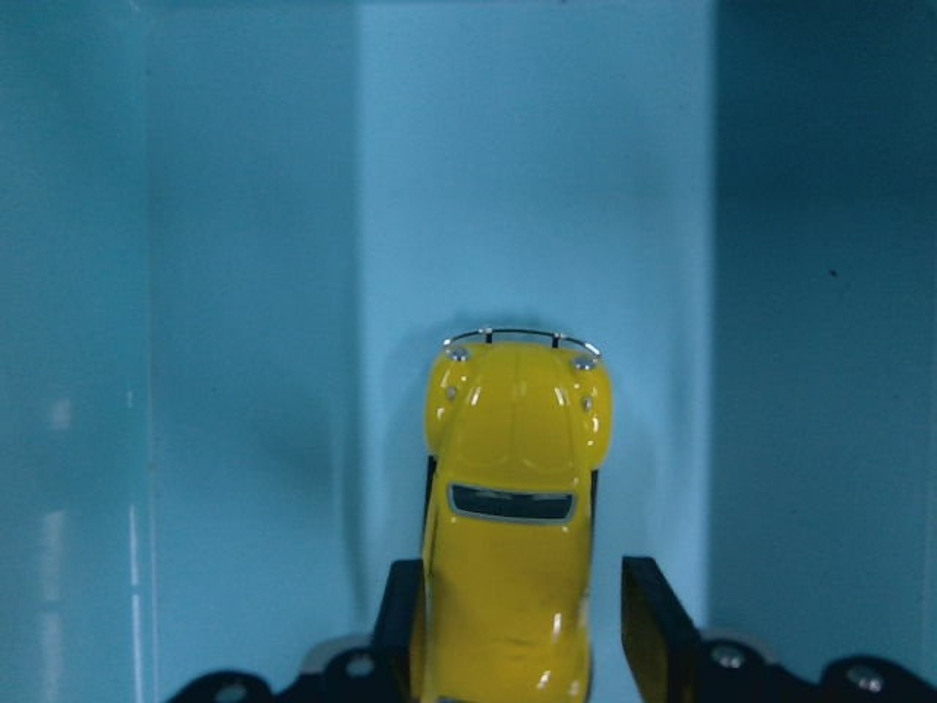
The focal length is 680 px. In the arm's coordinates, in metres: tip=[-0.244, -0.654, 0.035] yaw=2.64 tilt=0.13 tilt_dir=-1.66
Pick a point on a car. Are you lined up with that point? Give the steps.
Car: pixel (513, 498)
Going straight down, the gripper lands at: (523, 601)
Offset right in the image ≈ -0.002 m
Offset up in the image ≈ 0.026 m
Image right, in the arm's axes = (cos(yaw), sin(yaw)) = (cos(2.64), sin(2.64)) = (-0.877, 0.481)
Image up, in the arm's axes = (-sin(yaw), cos(yaw)) = (-0.481, -0.877)
Move = offset right · image right + offset up · image up = -0.002 · (-0.877, 0.481) + 0.026 · (-0.481, -0.877) = (-0.011, -0.024) m
Target = tip + move = (-0.244, -0.654) + (-0.011, -0.024) = (-0.255, -0.678) m
Distance to move = √((-0.011)² + (-0.024)²) = 0.026 m
Lined up (within 0.02 m)? 0.026 ≥ 0.02, so no
